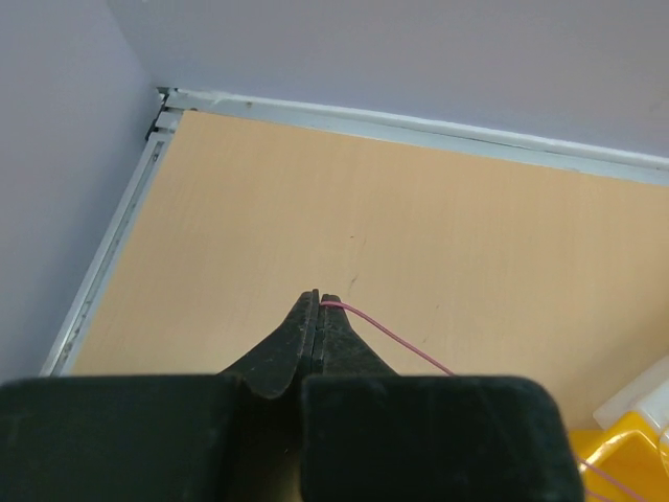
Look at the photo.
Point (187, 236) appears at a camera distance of 0.386 metres.
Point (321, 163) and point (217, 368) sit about 0.219 metres from each other.
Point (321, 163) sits 0.416 metres from the camera.
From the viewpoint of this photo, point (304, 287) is 0.365 metres away.
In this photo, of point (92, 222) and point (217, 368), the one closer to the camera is point (217, 368).
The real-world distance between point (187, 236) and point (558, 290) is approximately 0.342 metres.
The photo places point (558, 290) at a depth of 0.359 metres.
